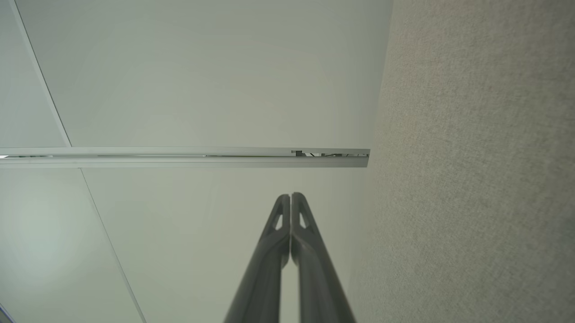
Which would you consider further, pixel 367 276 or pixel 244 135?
pixel 244 135

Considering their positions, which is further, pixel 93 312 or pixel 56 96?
pixel 93 312

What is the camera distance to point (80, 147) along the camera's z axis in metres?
0.744

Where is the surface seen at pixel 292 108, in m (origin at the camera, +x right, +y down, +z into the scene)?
(0.016, -0.219, 0.679)

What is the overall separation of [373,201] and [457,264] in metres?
0.194

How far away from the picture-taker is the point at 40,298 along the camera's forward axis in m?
1.007

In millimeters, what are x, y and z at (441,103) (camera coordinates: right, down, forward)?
(141, -69, 199)

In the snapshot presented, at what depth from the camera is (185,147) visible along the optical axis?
73.7 centimetres

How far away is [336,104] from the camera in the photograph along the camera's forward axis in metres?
0.671

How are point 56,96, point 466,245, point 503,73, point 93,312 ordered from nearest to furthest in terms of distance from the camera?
point 503,73 → point 466,245 → point 56,96 → point 93,312

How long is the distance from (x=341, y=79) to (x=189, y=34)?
442 millimetres

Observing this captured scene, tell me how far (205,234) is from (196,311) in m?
0.478

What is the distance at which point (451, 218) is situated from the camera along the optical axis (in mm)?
181

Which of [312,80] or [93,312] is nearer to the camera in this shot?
[312,80]

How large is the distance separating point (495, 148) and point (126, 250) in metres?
1.179

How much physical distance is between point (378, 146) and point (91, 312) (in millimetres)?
1457

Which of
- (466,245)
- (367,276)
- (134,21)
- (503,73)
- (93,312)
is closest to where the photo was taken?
(503,73)

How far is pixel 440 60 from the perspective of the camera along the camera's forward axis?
0.202m

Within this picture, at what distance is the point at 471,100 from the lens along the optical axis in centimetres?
16.4

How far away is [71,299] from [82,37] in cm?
112.0

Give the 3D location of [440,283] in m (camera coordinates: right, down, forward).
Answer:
(0.135, 0.092, 0.192)

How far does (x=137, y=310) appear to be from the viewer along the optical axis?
1.092 meters

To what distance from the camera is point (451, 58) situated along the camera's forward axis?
0.613 feet
